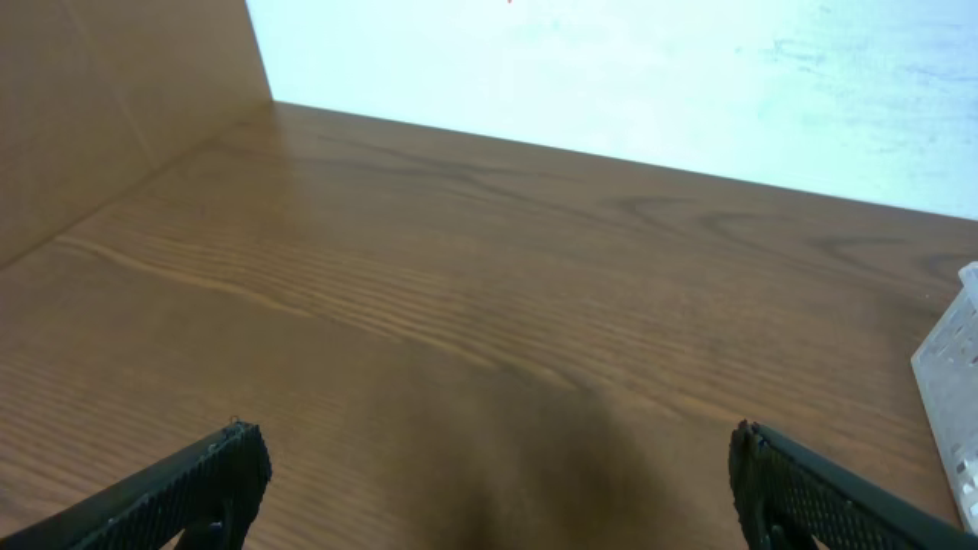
In the gripper's forward direction, the gap from the tips to the white basket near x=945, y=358 measures 212 mm.
Laterally, the white basket lies away from the gripper tips by 315 mm to the right.
